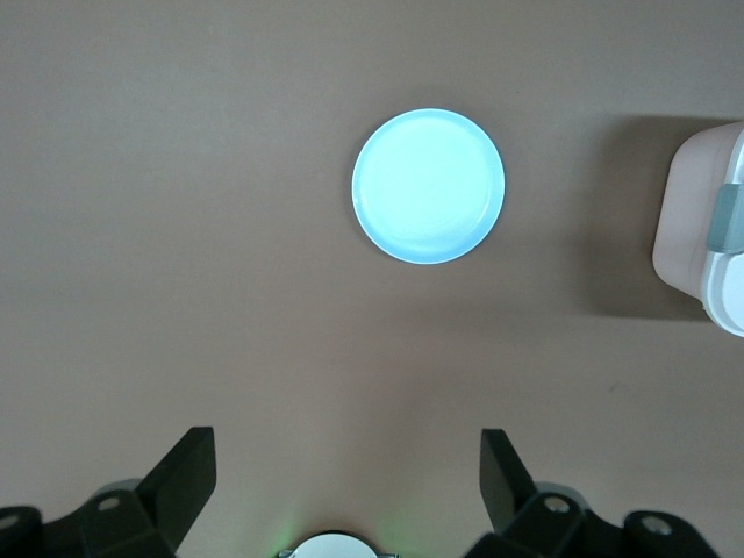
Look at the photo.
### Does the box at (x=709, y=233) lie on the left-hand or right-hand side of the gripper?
Right

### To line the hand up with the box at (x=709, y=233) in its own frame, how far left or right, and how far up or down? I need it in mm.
Right: 336 millimetres, up: 88 millimetres

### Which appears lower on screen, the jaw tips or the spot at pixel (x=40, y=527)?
The spot at pixel (x=40, y=527)

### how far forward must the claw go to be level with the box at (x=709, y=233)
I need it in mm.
~282 millimetres

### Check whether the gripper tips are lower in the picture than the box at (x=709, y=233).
Yes

